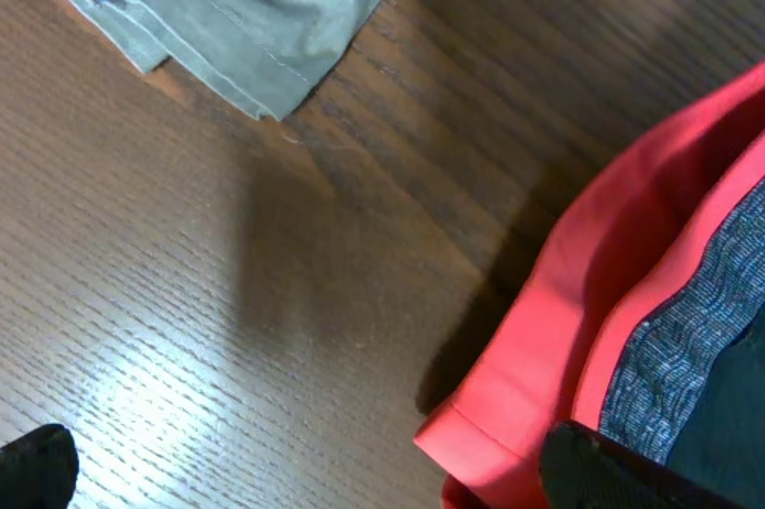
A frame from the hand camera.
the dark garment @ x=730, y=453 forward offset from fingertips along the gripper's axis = 2.3 inches
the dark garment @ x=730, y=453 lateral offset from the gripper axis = 5.9 inches right
